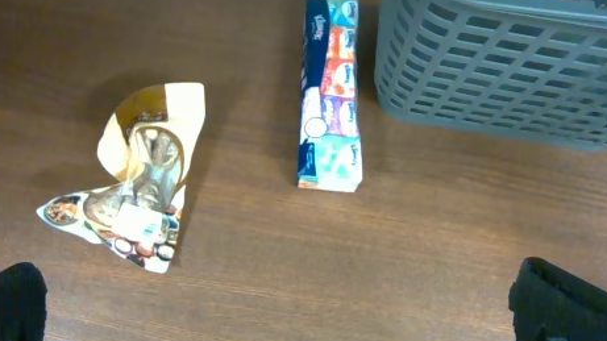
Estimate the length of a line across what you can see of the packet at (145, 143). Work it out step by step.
Physical size ≈ 19.2 cm
Opposite edges: (100, 243), (173, 83)
Apparent size = √((173 - 100)² + (243 - 83)²) = 176 px
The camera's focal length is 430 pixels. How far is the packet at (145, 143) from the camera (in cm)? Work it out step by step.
Distance = focal length × physical size / apparent size = 430 × 19.2 / 176 = 46.9 cm
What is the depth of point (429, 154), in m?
0.562
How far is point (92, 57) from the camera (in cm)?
59.2
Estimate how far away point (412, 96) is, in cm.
51.1
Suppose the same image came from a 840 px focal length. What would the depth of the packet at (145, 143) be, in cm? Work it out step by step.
Distance = focal length × physical size / apparent size = 840 × 19.2 / 176 = 91.6 cm
